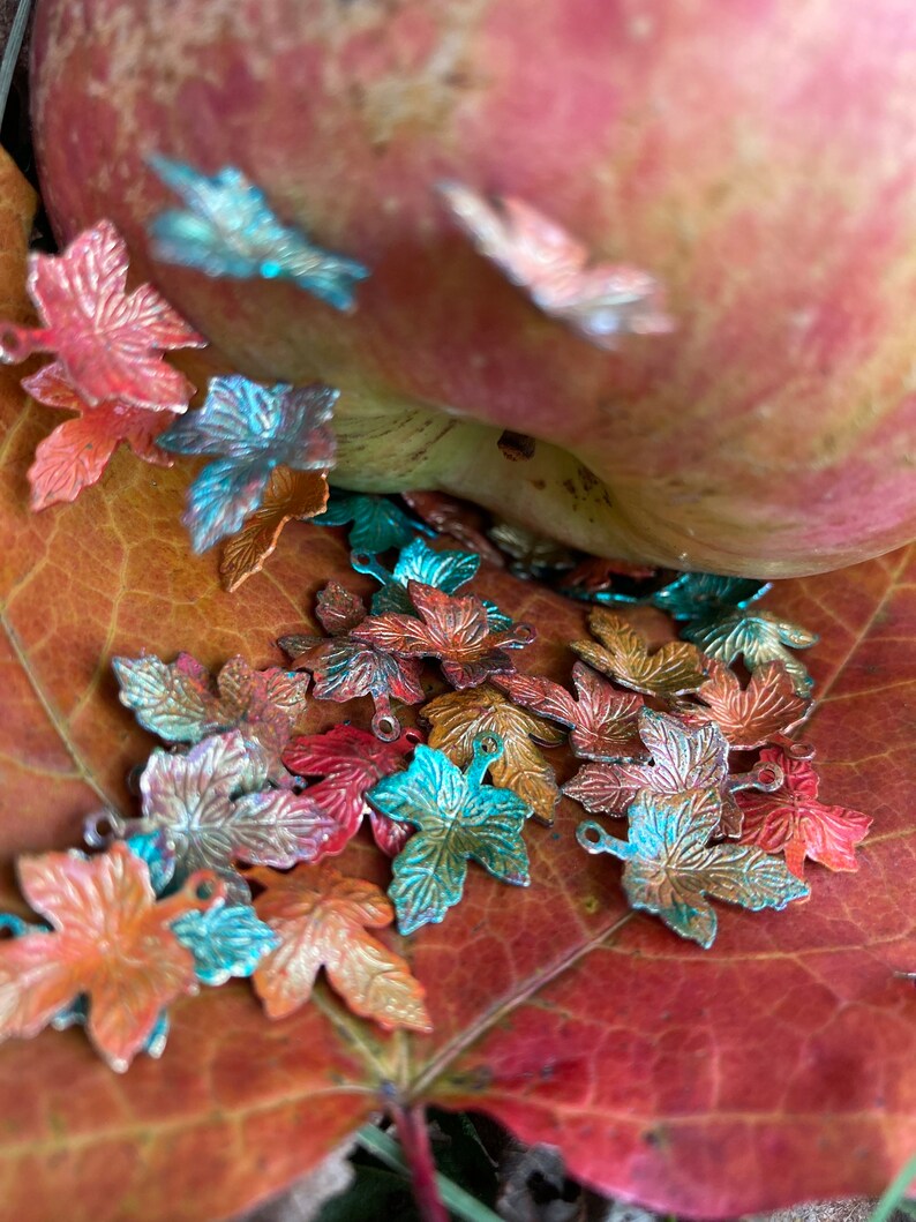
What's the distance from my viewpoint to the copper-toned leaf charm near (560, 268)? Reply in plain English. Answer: Judging by eye, the copper-toned leaf charm near (560, 268) is 96 mm from the camera.
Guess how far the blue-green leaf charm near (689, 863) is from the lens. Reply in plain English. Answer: The range from the camera to the blue-green leaf charm near (689, 863) is 119 mm.
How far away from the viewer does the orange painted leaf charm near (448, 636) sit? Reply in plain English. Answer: In this image, the depth of the orange painted leaf charm near (448, 636) is roughly 130 mm.
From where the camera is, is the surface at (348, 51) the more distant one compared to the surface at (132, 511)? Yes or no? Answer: No.
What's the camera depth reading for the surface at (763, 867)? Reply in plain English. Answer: The distance between the lens and the surface at (763, 867) is 119 mm.
